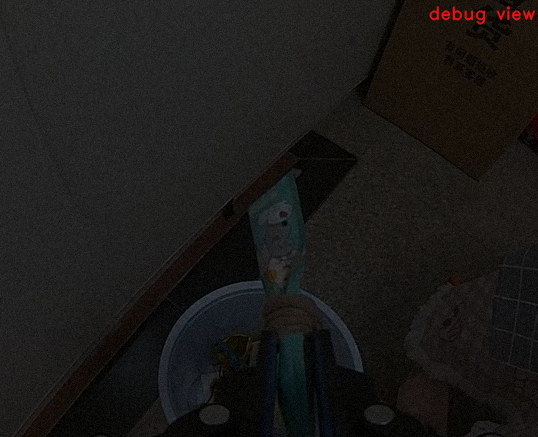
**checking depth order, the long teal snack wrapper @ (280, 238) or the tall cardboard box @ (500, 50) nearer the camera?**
The long teal snack wrapper

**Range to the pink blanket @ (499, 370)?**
37.2 cm

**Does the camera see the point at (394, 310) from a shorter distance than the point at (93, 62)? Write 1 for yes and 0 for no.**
0

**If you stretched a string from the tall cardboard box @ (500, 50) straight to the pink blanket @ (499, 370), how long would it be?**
75.1 cm

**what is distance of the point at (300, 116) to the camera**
81.8 cm

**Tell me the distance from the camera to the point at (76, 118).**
30.4 cm

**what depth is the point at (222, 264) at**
77.3 cm

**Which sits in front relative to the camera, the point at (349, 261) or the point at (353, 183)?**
The point at (349, 261)

